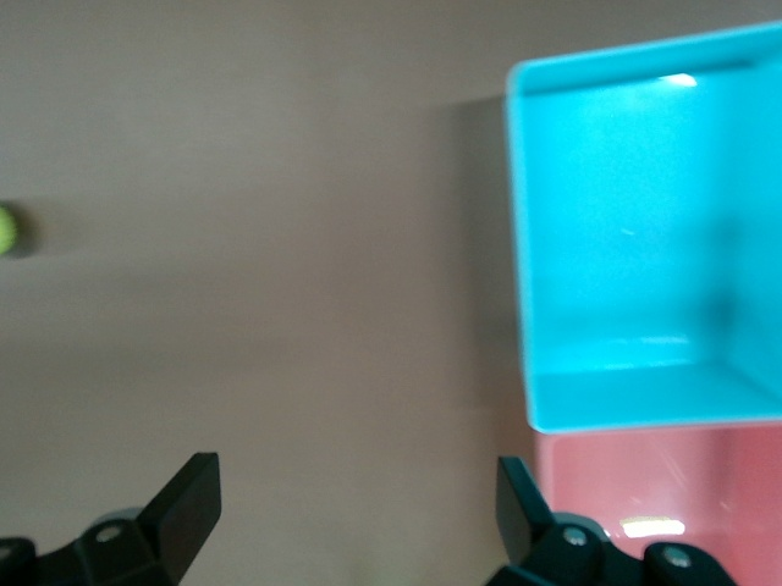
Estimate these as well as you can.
I want to point straight at the blue bin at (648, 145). In my camera view, up or down?
up
Estimate depth: the blue bin. Roughly is fine.
18in
You're trying to reach the blue bin. Move left or right?
right
